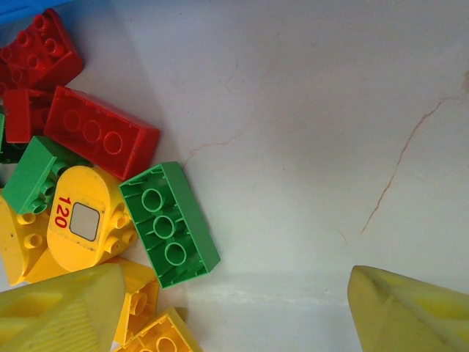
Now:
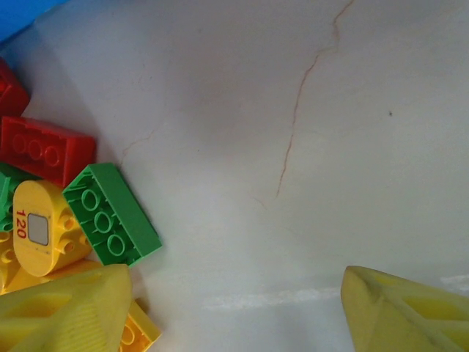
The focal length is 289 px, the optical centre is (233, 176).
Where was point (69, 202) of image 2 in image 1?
[125, 197]
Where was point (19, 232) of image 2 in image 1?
[58, 219]
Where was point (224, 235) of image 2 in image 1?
[293, 261]
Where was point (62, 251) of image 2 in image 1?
[108, 250]
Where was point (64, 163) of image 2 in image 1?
[128, 154]
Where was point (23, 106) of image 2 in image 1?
[73, 76]
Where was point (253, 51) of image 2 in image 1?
[370, 81]
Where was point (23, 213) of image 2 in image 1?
[68, 201]
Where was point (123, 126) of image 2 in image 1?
[197, 124]
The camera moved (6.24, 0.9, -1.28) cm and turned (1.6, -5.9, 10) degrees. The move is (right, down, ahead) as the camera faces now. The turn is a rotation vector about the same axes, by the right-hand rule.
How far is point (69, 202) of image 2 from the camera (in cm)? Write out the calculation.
Same point in image 1: (125, 197)
Lens distortion: small
Corrected for the turn = (125, 197) rotated by (-1.6, 5.9, -10) degrees = (163, 220)
Shift in x = 163 - 69 = 94 px
Pixels from centre = 163 - 233 = -70 px
Depth = (focal length * move right - pixels from centre * move ahead) / shift = (289 * 6.24 - (-70) * (-1.28)) / 94 = (1803.36 - 89.6) / 94 = 1713.76 / 94 = 18.2 cm
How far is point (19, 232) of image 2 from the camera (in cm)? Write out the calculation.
Same point in image 1: (58, 219)
Lens distortion: small
Corrected for the turn = (58, 219) rotated by (-1.6, 5.9, -10) degrees = (106, 251)
Shift in x = 106 - 19 = 87 px
Pixels from centre = 106 - 233 = -127 px
Depth = (focal length * move right - pixels from centre * move ahead) / shift = (289 * 6.24 - (-127) * (-1.28)) / 87 = (1803.36 - 162.56) / 87 = 1640.8 / 87 = 18.9 cm
